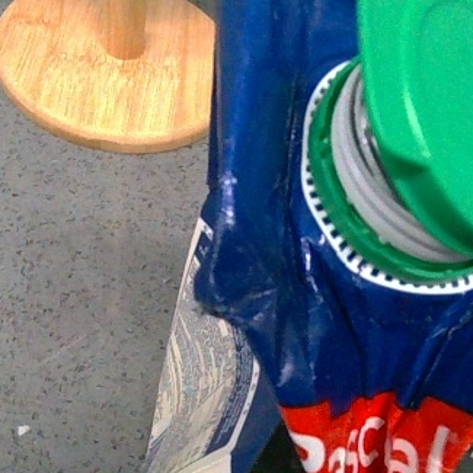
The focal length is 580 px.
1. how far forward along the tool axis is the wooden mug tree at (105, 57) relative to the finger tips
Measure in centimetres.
about 26 cm
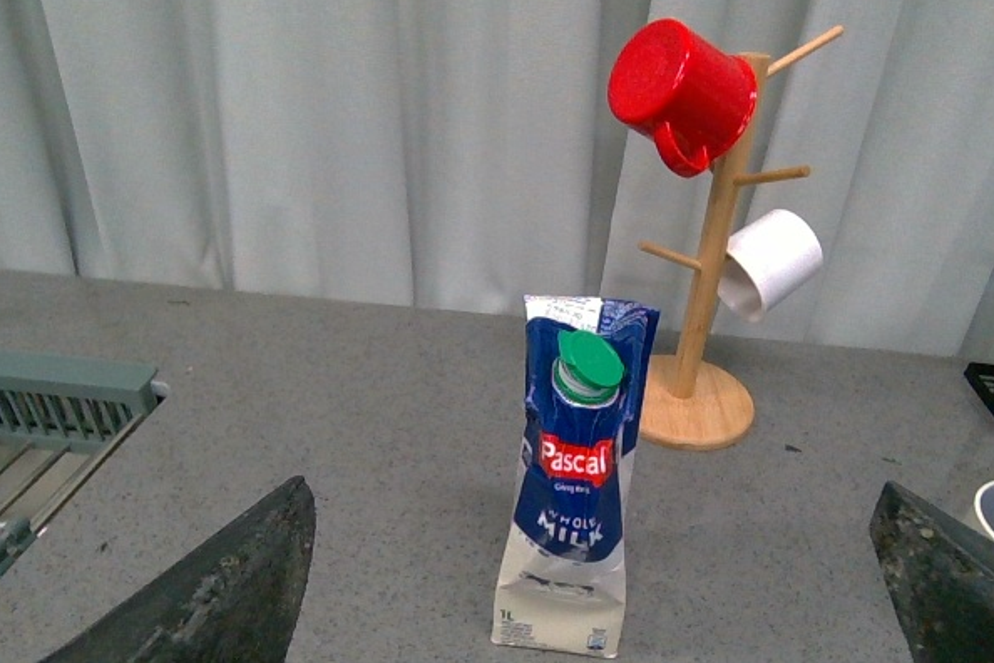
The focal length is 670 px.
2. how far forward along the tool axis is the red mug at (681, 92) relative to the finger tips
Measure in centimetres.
about 35 cm
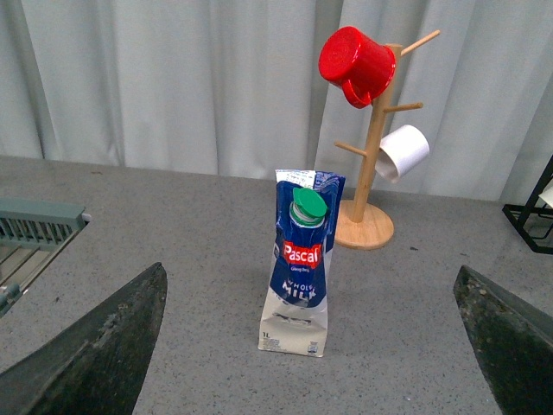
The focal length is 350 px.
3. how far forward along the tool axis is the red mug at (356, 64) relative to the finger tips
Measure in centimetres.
about 35 cm
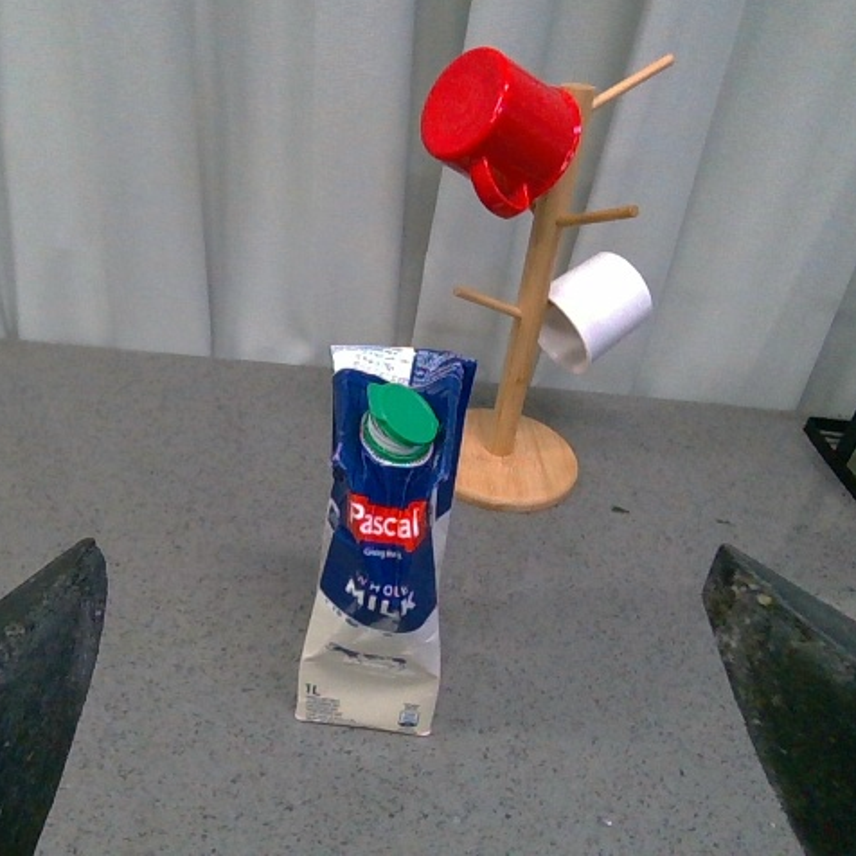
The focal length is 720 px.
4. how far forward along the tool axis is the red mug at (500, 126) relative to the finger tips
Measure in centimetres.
about 35 cm
